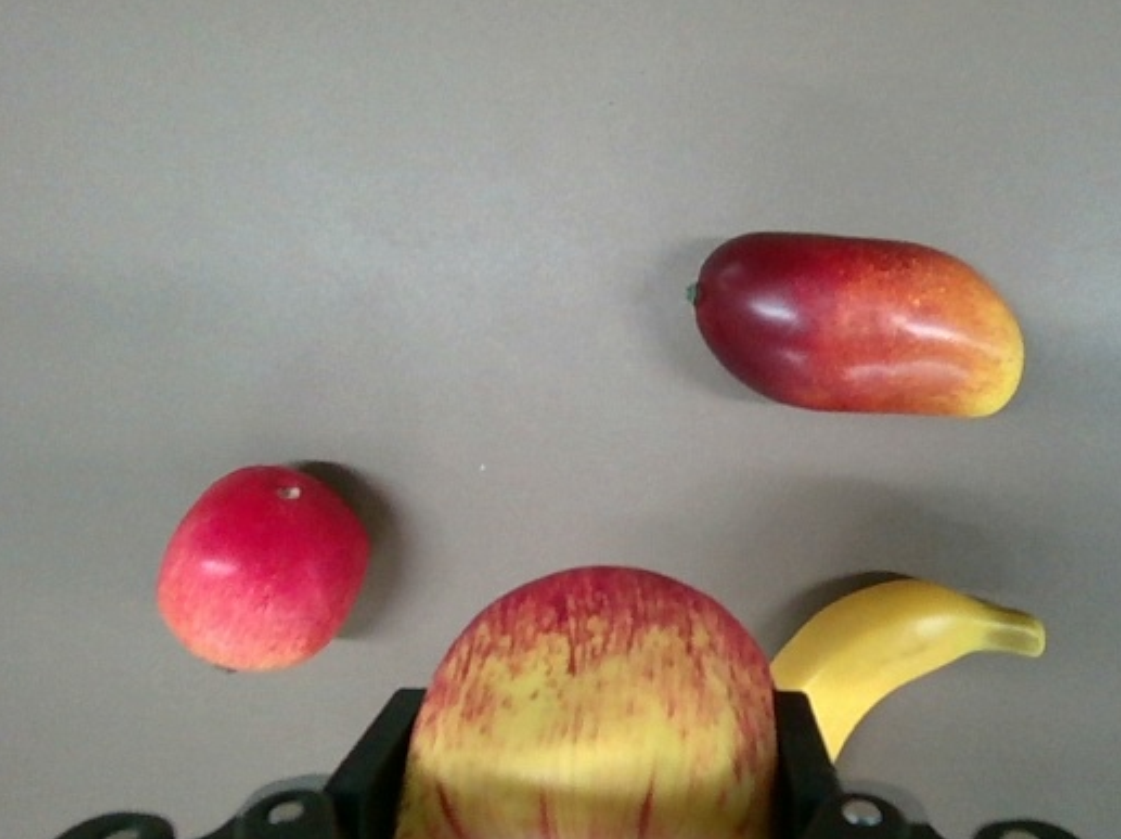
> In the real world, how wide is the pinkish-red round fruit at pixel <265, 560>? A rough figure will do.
7 cm
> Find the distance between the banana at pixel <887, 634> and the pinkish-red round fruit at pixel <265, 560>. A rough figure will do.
24 cm
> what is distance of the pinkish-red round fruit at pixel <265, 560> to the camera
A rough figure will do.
30 cm
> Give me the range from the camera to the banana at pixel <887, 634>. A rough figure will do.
33 cm
